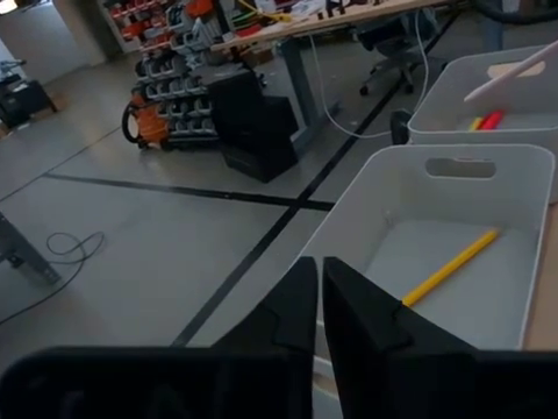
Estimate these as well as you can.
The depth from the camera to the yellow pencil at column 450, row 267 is 0.29 m.
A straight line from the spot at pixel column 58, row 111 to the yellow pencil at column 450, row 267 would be 6.74 m long.
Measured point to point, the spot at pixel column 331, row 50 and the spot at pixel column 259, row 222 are 2.96 m apart.
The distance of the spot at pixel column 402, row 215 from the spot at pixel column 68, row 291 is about 2.17 m.
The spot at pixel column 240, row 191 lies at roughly 2.31 m from the camera.
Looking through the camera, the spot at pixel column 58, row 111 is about 5.84 m away.
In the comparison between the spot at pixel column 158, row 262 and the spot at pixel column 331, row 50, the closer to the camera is the spot at pixel column 158, row 262.
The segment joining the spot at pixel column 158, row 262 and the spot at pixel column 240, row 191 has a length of 0.64 m.
